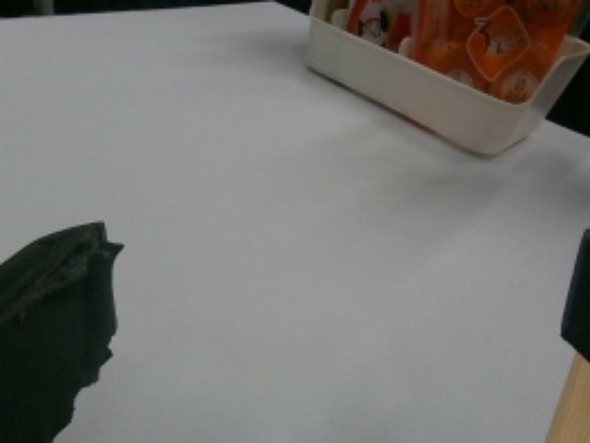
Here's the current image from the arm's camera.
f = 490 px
[request] What's the camera's distance to the spot at x=439, y=188 in cm? Reply in plain English.
[reply] The camera is 35.0 centimetres from the spot at x=439, y=188.
[request] How far does the spot at x=448, y=397 lie from the point of view of this shot in cm? Reply in plain English.
[reply] I'd estimate 20.2 centimetres.
[request] Pick the nearer of the white plastic tub at pixel x=444, y=96 and the spot at x=225, y=214. Reply in plain English.
[reply] The spot at x=225, y=214 is nearer the lens.
[request] Measure the straight-line distance from the spot at x=134, y=25 to the spot at x=415, y=7. [cm] Reply in plain English.
[reply] Around 27.4 centimetres, point to point.
[request] Seen from the camera, which is farther off, the spot at x=415, y=7 or the spot at x=134, y=25? Reply in plain English.
[reply] It would be the spot at x=134, y=25.
[request] Would you say the spot at x=366, y=243 is behind the spot at x=301, y=30, depth-wise, from the camera's view? True or false?
[reply] false
